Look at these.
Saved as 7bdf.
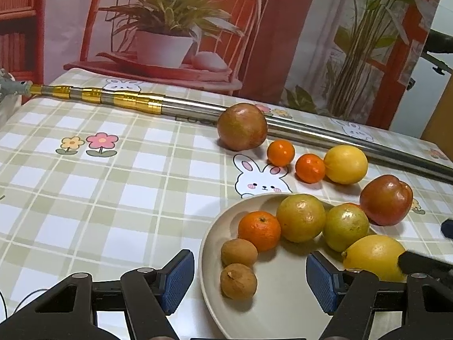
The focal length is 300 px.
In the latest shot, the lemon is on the right.
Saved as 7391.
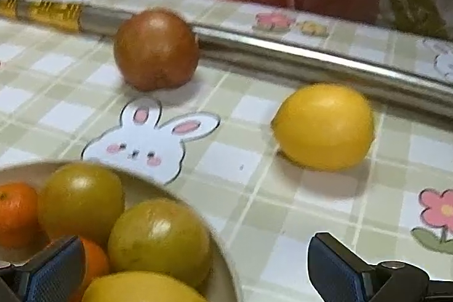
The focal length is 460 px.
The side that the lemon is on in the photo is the right.
